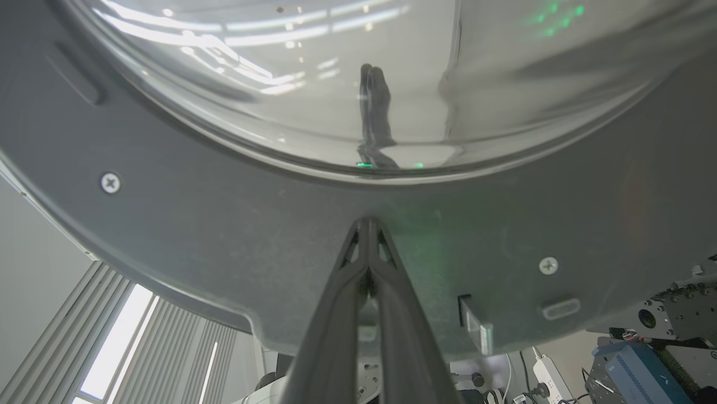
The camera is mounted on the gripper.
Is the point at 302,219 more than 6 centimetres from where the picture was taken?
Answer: yes
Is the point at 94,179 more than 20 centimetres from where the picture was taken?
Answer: no
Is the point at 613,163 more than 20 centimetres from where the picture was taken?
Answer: no
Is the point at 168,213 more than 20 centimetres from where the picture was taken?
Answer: no
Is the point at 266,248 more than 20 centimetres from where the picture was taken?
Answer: no
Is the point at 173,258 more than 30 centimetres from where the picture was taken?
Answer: no
